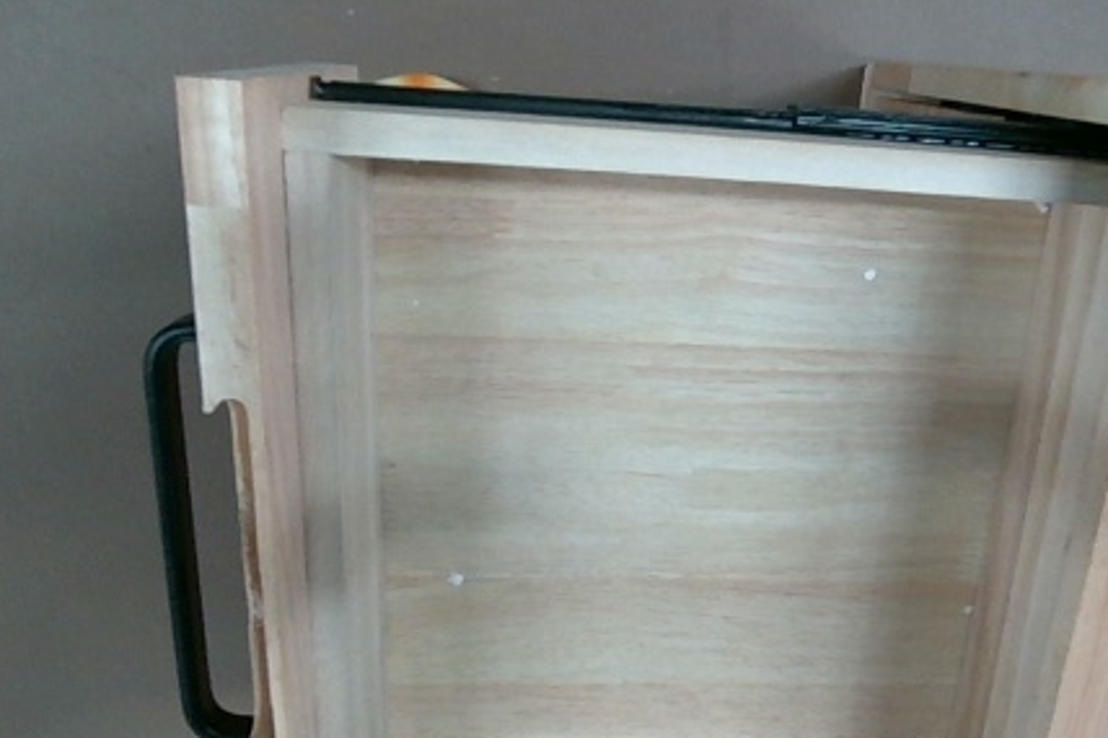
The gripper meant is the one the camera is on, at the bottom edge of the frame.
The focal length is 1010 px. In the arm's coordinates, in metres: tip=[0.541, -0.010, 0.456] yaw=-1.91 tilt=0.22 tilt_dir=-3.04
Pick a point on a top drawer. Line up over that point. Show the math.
Top drawer: at (669, 526)
Going straight down, the gripper lands at: (581, 326)
Offset right in the picture ≈ 0.033 m
Offset up in the picture ≈ -0.089 m
Picture right, in the arm's axes = (cos(yaw), sin(yaw)) = (cos(-1.91), sin(-1.91)) = (-0.333, -0.943)
Picture up, in the arm's axes = (-sin(yaw), cos(yaw)) = (0.943, -0.333)
Move = offset right × picture right + offset up × picture up = 0.033 × (-0.333, -0.943) + (-0.089) × (0.943, -0.333) = (-0.095, -0.001) m
Goal = tip + move = (0.541, -0.010) + (-0.095, -0.001) = (0.446, -0.011) m
Length of the move = √((-0.095)² + (-0.001)²) = 0.095 m
Lined up before moving (within 0.02 m)? 0.095 ≥ 0.02, so no
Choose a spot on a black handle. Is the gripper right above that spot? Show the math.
Black handle: at (179, 526)
Going straight down, the gripper lands at: (581, 326)
Offset right in the picture ≈ -0.143 m
Offset up in the picture ≈ -0.052 m
Picture right, in the arm's axes = (cos(yaw), sin(yaw)) = (cos(-1.91), sin(-1.91)) = (-0.333, -0.943)
Picture up, in the arm's axes = (-sin(yaw), cos(yaw)) = (0.943, -0.333)
Move = offset right × picture right + offset up × picture up = -0.143 × (-0.333, -0.943) + (-0.052) × (0.943, -0.333) = (-0.001, 0.152) m
Goal = tip + move = (0.541, -0.010) + (-0.001, 0.152) = (0.540, 0.142) m
Length of the move = √((-0.001)² + 0.152²) = 0.152 m
Lined up (within 0.02 m)? 0.152 ≥ 0.02, so no
